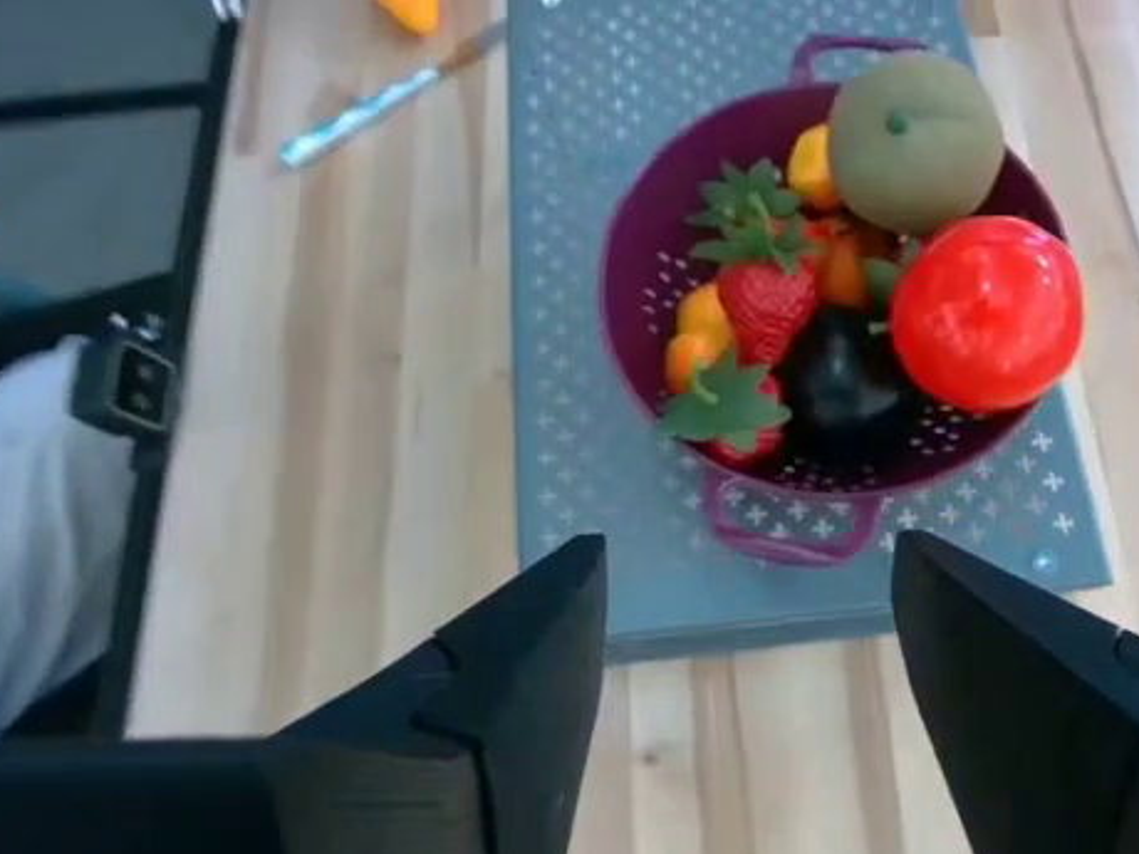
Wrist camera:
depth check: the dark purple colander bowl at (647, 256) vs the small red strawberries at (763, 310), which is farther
dark purple colander bowl
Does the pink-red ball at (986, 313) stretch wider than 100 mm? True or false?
false
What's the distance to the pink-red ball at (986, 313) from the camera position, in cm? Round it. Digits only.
22
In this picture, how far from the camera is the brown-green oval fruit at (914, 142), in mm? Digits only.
224
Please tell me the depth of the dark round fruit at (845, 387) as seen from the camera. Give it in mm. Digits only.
252
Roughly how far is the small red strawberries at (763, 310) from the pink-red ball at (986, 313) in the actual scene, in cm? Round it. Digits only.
6
